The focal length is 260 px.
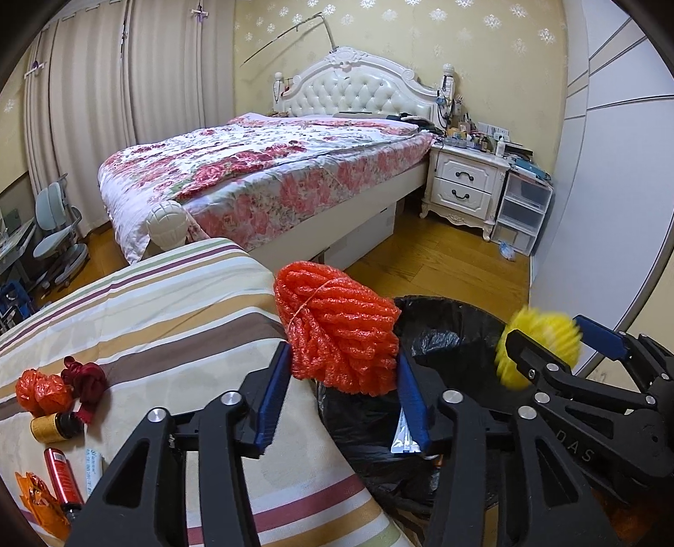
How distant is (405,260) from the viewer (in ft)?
4.515

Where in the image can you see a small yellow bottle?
(52, 427)

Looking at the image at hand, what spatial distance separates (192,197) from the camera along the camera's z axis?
0.524m

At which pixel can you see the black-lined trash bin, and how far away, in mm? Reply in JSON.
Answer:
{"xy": [448, 333], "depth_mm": 322}

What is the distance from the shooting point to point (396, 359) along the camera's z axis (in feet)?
0.351

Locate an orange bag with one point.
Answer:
(41, 391)

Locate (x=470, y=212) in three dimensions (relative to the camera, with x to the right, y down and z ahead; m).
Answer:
(0.879, -0.409, 1.540)

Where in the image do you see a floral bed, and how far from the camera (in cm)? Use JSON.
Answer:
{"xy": [269, 167], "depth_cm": 68.8}

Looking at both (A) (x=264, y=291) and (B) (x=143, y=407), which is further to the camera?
(A) (x=264, y=291)

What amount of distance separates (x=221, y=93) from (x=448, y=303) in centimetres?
326.5

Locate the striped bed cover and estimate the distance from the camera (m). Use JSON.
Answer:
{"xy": [167, 312], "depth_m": 0.214}

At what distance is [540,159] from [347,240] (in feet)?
5.242

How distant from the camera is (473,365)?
0.302m

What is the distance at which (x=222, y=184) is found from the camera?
57.8 cm

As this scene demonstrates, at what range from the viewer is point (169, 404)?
142mm

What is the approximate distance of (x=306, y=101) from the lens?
219.0 centimetres

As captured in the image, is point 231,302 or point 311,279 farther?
point 231,302

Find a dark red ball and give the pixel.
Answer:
(88,378)

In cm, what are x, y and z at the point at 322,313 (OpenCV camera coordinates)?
(-0.7, 1.8, 11.5)

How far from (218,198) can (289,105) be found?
7.887 ft

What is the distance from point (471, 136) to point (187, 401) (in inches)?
79.46

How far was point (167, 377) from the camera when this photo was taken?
15.9 centimetres

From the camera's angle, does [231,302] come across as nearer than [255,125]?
Yes
